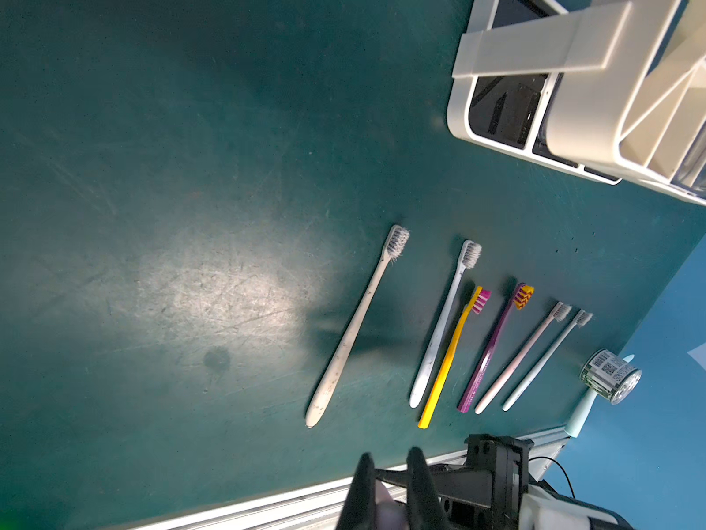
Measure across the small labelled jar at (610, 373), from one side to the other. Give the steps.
True size ~ 7.1 cm
Opposite edges: (597, 393), (621, 358)
Apparent size = sqrt((621 - 597)**2 + (393 - 358)**2) = 42 px
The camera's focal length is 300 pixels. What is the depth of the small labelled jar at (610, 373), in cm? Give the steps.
Distance from the camera = focal length * true size / apparent size = 300 * 7.1 / 42 = 50.7 cm
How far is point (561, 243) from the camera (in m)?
0.338
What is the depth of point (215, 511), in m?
0.274
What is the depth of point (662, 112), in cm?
13.1
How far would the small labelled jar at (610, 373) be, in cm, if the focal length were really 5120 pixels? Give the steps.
Distance from the camera = focal length * true size / apparent size = 5120 * 7.1 / 42 = 865.5 cm
